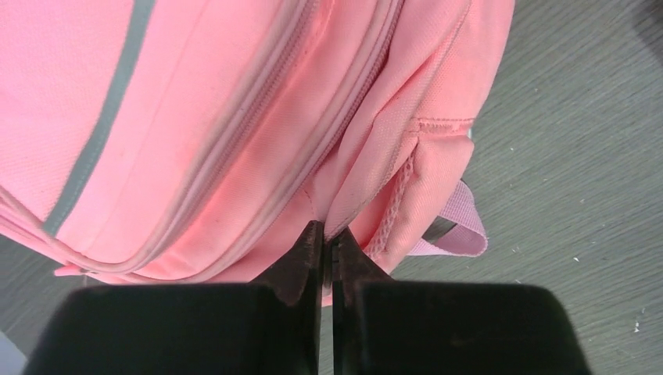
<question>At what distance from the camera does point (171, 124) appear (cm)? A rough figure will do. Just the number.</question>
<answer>14</answer>
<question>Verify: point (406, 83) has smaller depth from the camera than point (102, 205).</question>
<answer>Yes.</answer>
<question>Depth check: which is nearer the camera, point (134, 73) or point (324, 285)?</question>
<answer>point (324, 285)</answer>
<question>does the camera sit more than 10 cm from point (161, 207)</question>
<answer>Yes.</answer>
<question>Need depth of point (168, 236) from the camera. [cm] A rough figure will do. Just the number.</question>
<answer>16</answer>
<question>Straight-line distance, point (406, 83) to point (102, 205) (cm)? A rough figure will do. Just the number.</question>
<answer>15</answer>
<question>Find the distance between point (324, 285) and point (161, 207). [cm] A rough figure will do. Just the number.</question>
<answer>9</answer>
